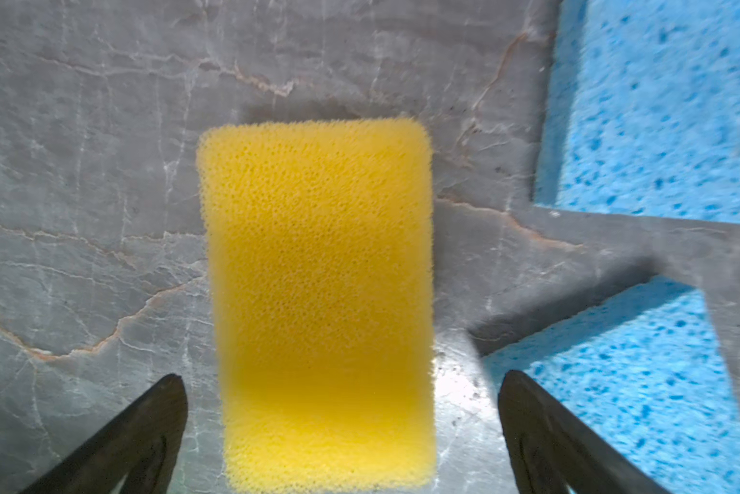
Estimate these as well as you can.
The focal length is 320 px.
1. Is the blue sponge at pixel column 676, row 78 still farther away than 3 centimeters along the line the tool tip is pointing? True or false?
true
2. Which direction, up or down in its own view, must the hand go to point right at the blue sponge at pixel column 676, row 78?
up
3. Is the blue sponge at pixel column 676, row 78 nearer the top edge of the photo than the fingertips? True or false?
true
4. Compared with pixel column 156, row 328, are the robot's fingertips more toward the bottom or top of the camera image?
bottom
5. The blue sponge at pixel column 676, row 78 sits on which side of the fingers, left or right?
right
